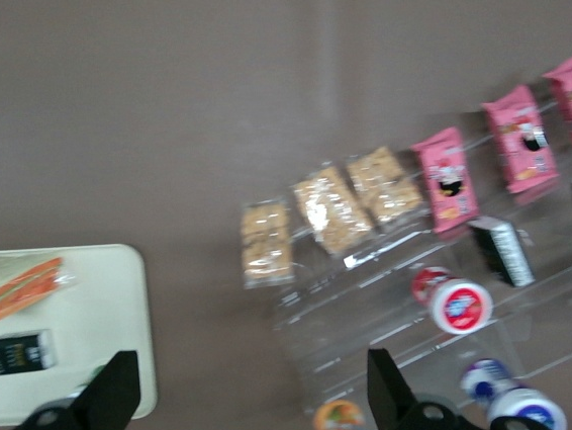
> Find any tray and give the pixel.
(106, 311)
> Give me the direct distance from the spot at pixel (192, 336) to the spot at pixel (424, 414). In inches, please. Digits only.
20.8
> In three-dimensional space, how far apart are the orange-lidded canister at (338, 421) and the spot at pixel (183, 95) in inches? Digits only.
17.8
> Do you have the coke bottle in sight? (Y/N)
N
